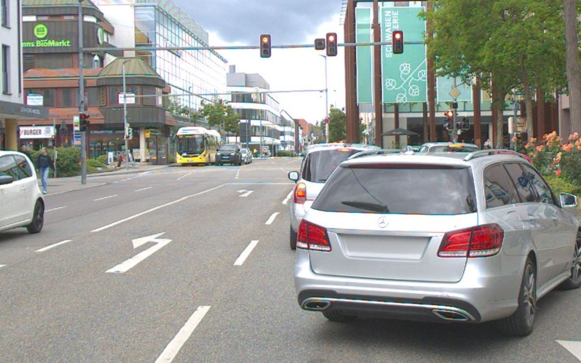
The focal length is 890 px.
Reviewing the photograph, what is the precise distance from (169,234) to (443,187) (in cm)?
965

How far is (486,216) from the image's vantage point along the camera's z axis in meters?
6.49

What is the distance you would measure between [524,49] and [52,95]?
200 feet

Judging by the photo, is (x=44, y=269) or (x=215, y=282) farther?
(x=44, y=269)

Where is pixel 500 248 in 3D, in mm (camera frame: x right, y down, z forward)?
(1534, 464, 6411)

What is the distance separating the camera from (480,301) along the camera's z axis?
637 cm

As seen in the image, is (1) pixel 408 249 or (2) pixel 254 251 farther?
(2) pixel 254 251

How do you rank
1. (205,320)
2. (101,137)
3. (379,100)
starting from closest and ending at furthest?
(205,320)
(379,100)
(101,137)

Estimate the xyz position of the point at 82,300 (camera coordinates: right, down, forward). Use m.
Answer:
(-2.08, 1.13, 9.13)

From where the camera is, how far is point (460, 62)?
32113mm

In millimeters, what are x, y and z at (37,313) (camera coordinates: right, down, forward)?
(-2352, 1164, 8516)

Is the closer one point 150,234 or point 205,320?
point 205,320

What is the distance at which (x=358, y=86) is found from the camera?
70.8 metres

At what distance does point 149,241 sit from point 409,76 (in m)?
58.2

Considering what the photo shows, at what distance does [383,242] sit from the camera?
6.64m

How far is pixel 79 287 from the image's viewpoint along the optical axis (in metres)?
10.0

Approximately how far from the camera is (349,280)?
6776 mm

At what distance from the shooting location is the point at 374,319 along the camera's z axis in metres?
7.82

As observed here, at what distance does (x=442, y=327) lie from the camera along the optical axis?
290 inches

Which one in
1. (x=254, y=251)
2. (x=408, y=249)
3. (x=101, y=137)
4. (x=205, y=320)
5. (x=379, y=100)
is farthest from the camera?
(x=101, y=137)

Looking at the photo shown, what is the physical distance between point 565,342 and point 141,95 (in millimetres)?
74447

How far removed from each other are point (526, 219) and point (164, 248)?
24.5 ft

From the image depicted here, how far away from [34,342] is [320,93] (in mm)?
64900
